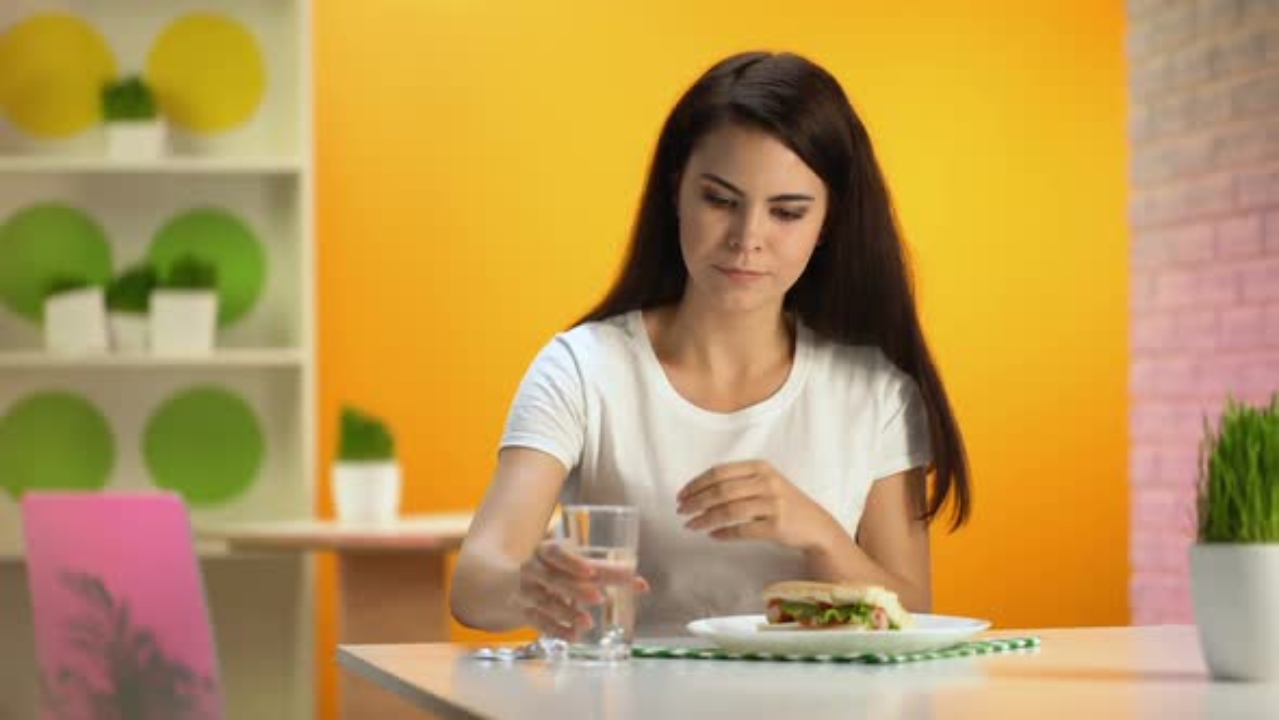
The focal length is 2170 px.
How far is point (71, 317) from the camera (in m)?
4.61
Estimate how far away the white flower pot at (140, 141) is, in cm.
462.1
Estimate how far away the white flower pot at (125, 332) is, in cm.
464.3
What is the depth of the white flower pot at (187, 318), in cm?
462.1
